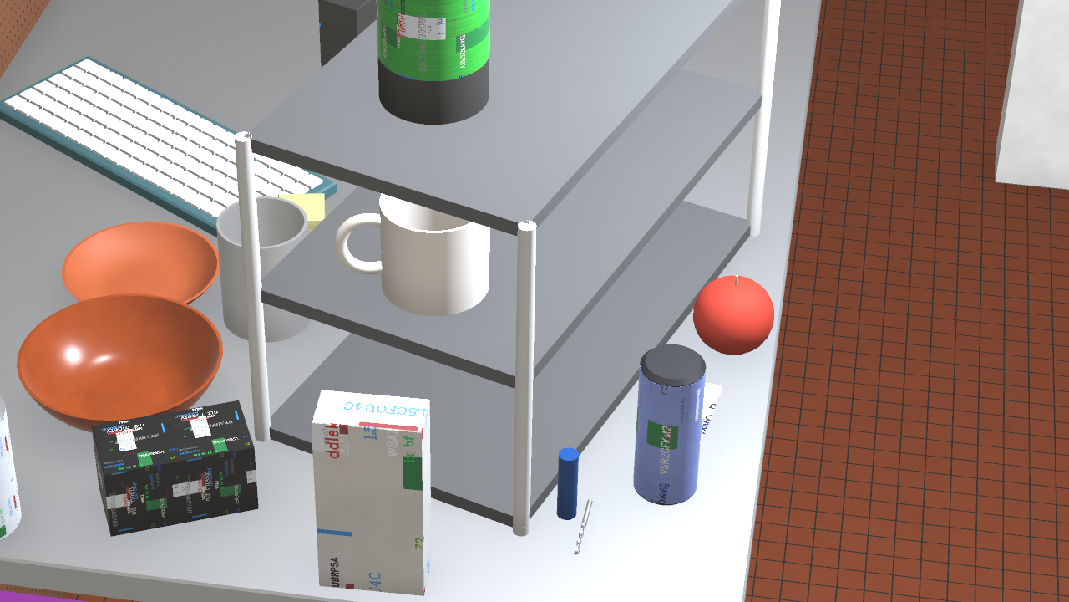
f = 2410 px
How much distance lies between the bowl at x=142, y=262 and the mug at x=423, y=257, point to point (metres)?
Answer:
0.44 m.
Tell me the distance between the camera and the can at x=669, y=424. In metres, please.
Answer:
1.93 m.
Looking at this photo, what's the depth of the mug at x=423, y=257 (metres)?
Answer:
1.90 m.
